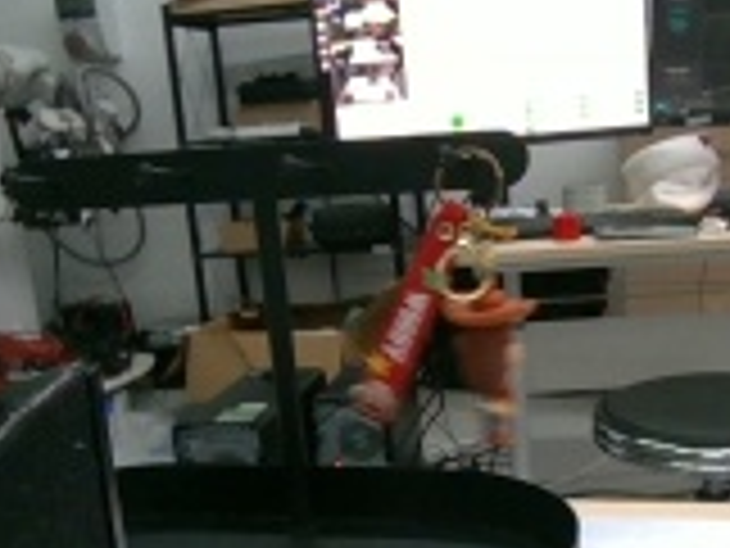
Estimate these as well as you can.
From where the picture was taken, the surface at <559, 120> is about 6.0 feet away.
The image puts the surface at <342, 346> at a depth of 8.6 feet.
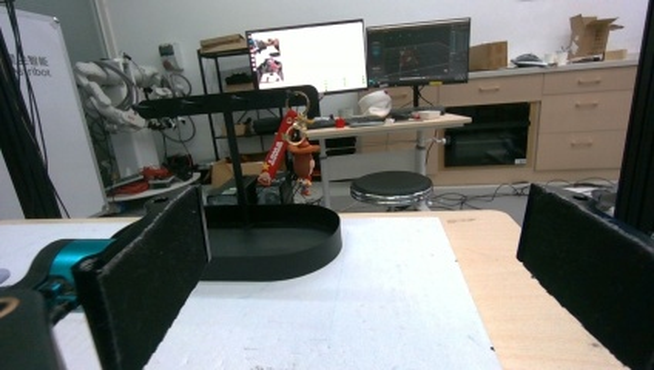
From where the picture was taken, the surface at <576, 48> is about 8.2 feet away.
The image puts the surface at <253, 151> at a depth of 11.1 feet.
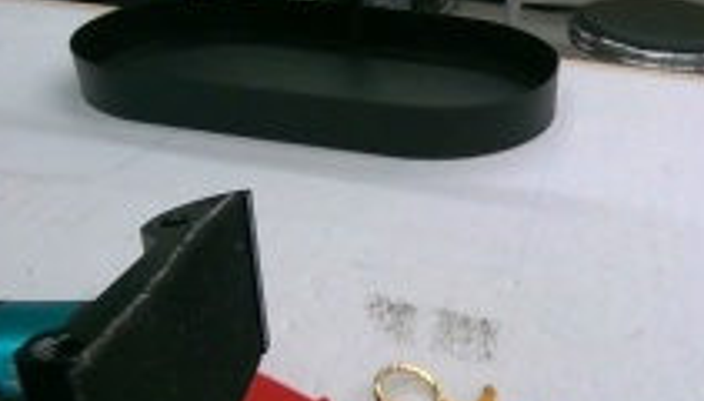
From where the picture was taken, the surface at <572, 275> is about 0.9 feet away.
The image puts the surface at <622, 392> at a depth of 0.7 feet.
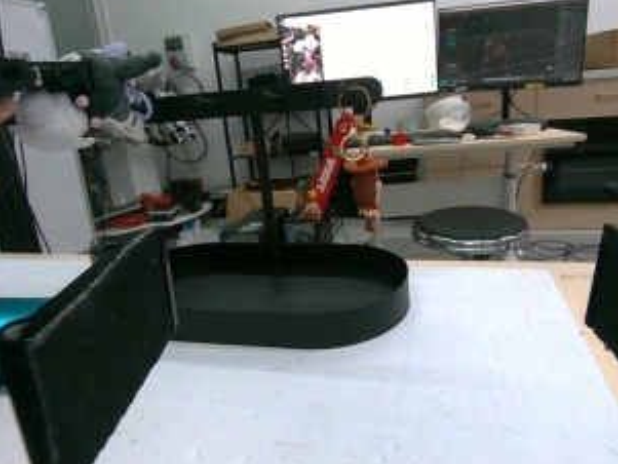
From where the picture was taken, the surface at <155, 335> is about 0.3 feet away.
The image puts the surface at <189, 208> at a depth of 10.2 feet.
